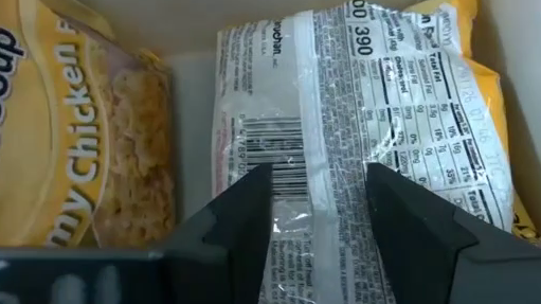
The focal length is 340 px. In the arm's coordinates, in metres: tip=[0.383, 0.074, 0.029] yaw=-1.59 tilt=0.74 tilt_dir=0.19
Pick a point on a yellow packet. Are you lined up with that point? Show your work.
Yellow packet: at (64, 180)
Where the gripper would land if lowered vertically: (325, 181)
Error right in the image ≈ -0.073 m
Error up in the image ≈ -0.002 m
Image right, in the arm's axes = (cos(yaw), sin(yaw)) = (cos(-1.59), sin(-1.59)) = (-0.019, -1.000)
Image up, in the arm's axes = (-sin(yaw), cos(yaw)) = (1.000, -0.019)
Move = error right × image right + error up × image up = -0.073 × (-0.019, -1.000) + (-0.002) × (1.000, -0.019) = (-0.001, 0.073) m
Target = tip + move = (0.383, 0.074) + (-0.001, 0.073) = (0.382, 0.147) m
Distance to move = √((-0.001)² + 0.073²) = 0.073 m
Lined up (within 0.02 m)? 0.073 ≥ 0.02, so no
